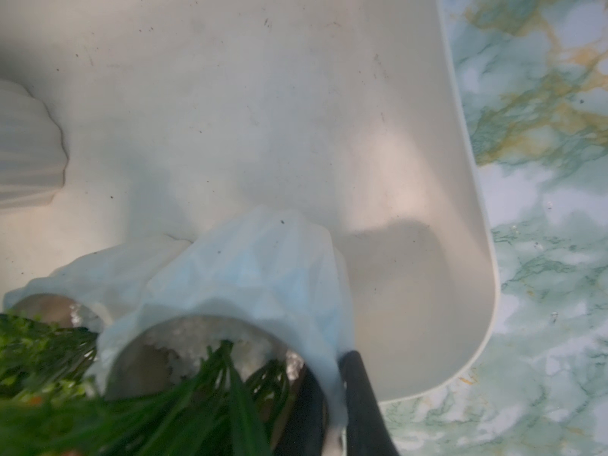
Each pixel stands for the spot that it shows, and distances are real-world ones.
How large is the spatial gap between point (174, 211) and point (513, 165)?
24.4 cm

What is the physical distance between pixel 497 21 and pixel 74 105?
0.292 metres

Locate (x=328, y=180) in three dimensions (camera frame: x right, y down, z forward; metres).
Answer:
(0.018, -0.032, 0.180)

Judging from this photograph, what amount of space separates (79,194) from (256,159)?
14.5 centimetres

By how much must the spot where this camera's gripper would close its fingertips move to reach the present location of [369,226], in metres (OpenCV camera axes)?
(0.040, -0.050, 0.086)

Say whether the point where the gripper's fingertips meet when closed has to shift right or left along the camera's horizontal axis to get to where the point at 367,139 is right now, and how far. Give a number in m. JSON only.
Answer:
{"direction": "right", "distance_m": 0.036}

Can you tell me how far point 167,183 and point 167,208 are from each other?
0.018 m

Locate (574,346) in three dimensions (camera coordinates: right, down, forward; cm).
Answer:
(20.5, 8.4, 17.8)

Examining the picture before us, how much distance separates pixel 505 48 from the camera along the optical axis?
0.148 meters

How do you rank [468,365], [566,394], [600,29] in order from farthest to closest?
[566,394]
[600,29]
[468,365]

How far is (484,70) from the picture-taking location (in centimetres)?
15.2

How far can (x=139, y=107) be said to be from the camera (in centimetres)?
19.0

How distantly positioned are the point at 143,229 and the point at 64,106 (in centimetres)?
9.7

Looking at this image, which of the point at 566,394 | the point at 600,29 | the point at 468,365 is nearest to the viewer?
the point at 468,365

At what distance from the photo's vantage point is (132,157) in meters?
0.199

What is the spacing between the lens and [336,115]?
0.170 metres

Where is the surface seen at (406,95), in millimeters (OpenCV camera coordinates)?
(68, -81, 161)

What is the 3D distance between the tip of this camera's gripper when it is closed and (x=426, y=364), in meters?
0.067

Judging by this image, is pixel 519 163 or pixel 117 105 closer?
pixel 519 163

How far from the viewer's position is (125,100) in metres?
0.191

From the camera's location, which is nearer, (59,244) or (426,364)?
(426,364)

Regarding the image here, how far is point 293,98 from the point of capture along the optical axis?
17.2cm

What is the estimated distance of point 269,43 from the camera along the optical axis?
0.168m

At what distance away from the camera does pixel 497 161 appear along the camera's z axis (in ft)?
0.529

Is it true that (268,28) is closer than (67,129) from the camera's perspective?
Yes

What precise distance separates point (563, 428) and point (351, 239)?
0.742ft

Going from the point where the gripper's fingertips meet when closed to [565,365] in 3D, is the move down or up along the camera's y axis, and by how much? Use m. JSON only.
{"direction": "down", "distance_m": 0.050}
